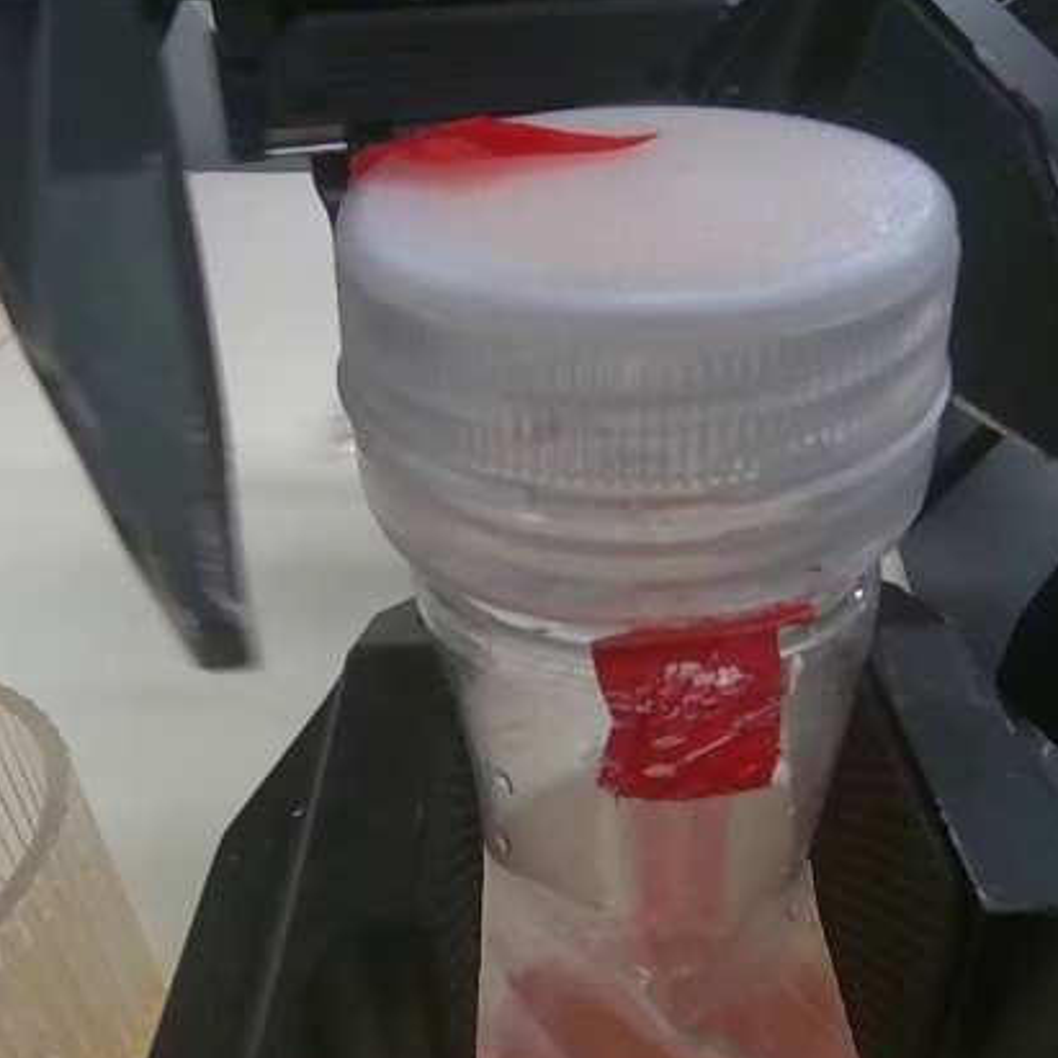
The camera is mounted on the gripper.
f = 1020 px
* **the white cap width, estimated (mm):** 36
